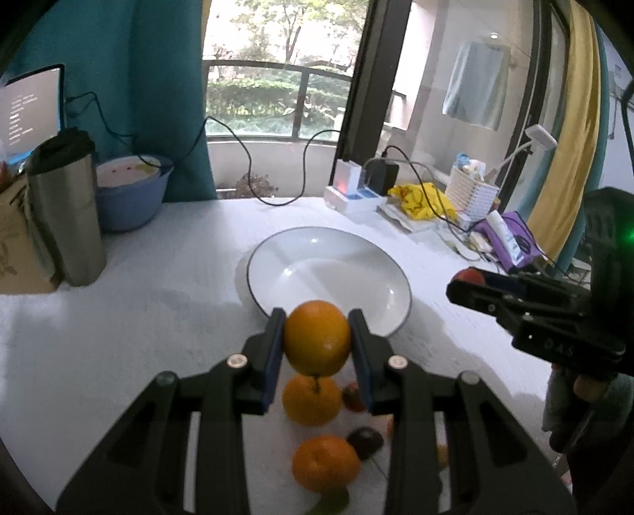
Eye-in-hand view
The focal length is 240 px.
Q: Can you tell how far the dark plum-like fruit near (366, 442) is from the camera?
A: about 0.129 meters
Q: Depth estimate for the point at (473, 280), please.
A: about 0.161 meters
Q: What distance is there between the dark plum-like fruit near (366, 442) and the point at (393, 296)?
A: about 0.165 meters
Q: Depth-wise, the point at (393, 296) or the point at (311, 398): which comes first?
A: the point at (311, 398)
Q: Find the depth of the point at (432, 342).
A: about 0.233 meters
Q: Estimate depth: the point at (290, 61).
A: about 1.376 meters
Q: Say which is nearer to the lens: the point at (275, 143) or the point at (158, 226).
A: the point at (158, 226)
